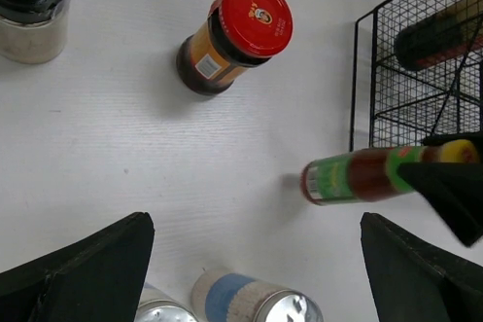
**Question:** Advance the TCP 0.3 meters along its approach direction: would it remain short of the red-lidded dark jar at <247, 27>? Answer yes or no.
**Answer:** No.

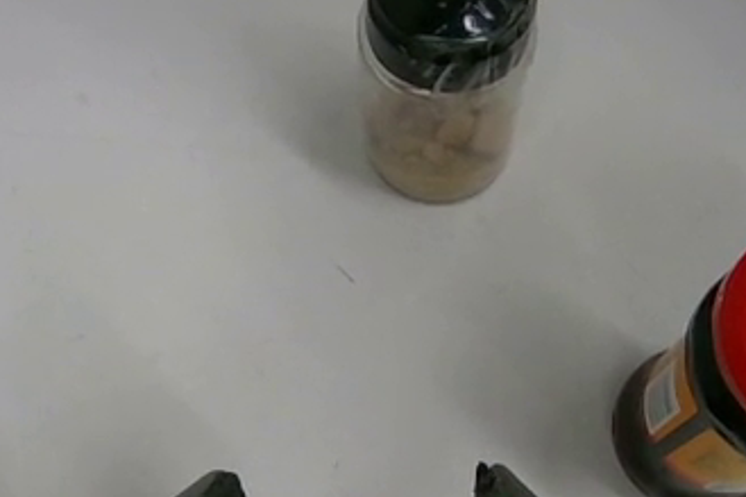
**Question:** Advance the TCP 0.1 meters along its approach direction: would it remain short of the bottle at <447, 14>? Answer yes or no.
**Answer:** Yes.

